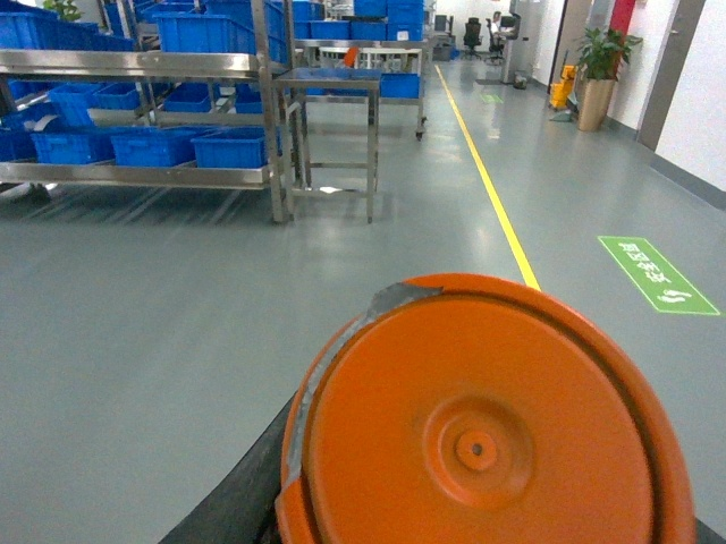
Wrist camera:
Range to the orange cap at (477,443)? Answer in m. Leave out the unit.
0.08
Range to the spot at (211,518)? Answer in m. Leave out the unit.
0.07
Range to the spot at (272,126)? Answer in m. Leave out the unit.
2.35
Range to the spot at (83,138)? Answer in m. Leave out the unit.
2.42
